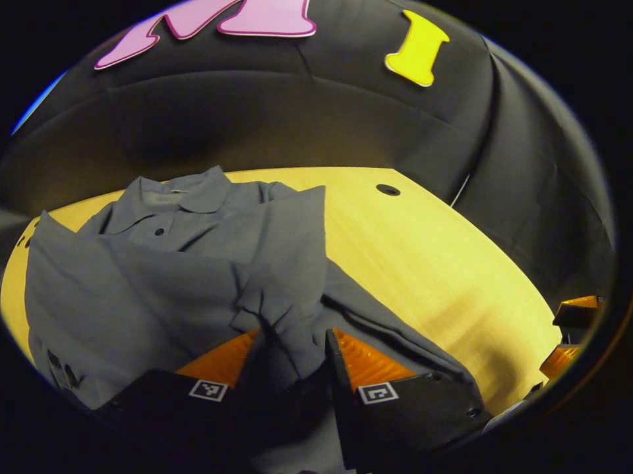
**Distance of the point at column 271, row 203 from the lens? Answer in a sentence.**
It's roughly 0.255 metres from the lens.

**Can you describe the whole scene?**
A grey collared garment lies partly folded on a light wooden-looking table, with a gripper's black and orange fingers reaching in from the bottom. Behind the table is a dark backdrop with large pink and yellow letters on it. Another black and orange object, which looks like part of a second gripper, is at the right edge.

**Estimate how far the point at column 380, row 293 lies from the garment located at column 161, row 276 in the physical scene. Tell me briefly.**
Estimated: 0.212 metres.

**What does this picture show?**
A gripper with orange fingers is at a grey collared shirt that lies partly folded on a table.

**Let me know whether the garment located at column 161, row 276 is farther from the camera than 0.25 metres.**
no

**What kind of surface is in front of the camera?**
A light, wooden-looking tabletop

